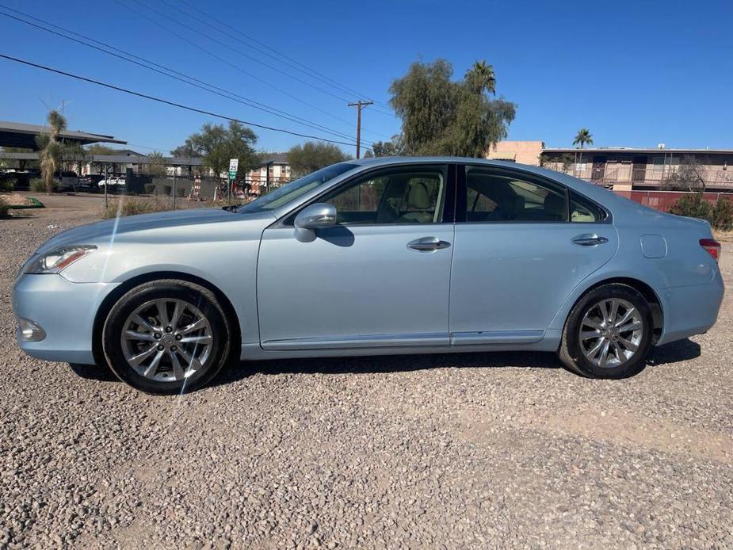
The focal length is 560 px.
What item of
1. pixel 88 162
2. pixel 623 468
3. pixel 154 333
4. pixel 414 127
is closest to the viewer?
pixel 623 468

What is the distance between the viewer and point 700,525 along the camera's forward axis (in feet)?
8.27

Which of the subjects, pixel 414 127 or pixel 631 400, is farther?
pixel 414 127

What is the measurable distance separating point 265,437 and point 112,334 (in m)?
1.21

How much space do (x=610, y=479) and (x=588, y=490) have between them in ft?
0.64

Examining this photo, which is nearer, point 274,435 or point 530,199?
point 274,435

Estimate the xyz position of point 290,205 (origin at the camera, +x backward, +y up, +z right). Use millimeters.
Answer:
(-3842, 478, -525)

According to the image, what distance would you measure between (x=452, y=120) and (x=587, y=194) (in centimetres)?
3430

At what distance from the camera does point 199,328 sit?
3.67 meters

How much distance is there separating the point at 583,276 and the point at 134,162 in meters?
75.7

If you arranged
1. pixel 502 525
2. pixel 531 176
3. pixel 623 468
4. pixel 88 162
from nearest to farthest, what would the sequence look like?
pixel 502 525, pixel 623 468, pixel 531 176, pixel 88 162

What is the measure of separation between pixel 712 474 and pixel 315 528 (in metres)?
2.13

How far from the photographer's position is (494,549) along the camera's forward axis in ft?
7.68

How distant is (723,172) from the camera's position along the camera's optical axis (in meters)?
52.1

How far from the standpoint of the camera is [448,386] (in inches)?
157

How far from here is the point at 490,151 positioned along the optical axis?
4400 cm

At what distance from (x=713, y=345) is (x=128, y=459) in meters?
5.12

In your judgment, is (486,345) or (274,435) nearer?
(274,435)

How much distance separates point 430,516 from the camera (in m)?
2.55

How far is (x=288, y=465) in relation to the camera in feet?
9.55

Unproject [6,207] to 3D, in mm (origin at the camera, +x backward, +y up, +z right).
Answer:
(-17156, 2086, -11077)

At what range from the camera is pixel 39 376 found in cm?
388

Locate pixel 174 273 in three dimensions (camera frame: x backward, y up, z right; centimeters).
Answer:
(-364, 1, -125)
